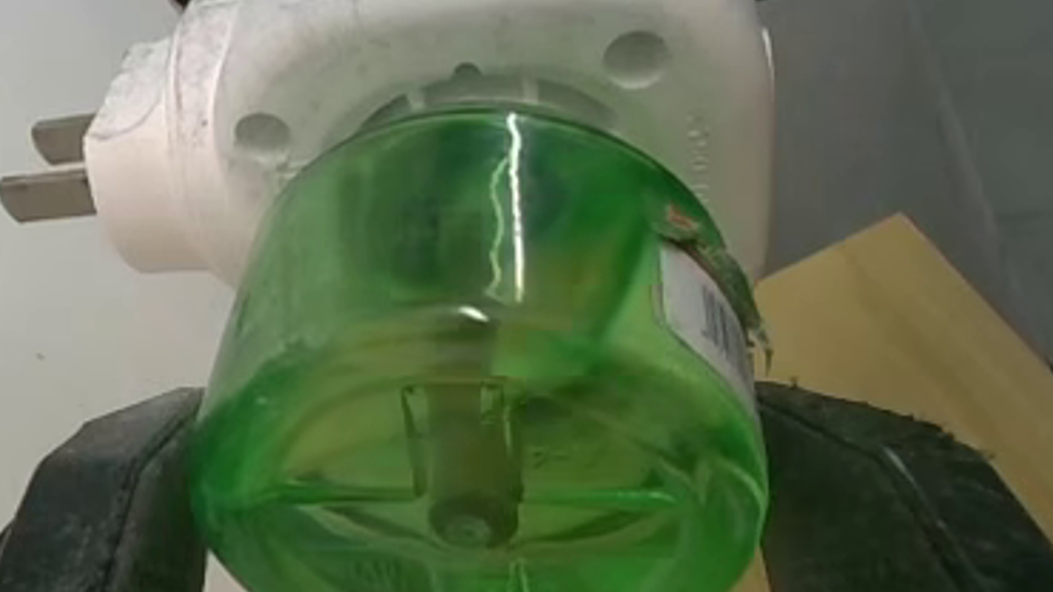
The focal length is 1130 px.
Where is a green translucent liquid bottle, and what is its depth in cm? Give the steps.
Position in the image: (482, 442)
Opposite edges: (209, 392), (749, 392)
Span in pixels = 749 − 209 = 540 px
Real span ≈ 3.9 cm
Depth = focal length × real span ÷ span in pixels = 1130 × 3.9 ÷ 540 = 8.2 cm
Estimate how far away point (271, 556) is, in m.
0.09
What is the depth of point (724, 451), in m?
0.08
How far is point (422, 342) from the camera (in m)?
0.08
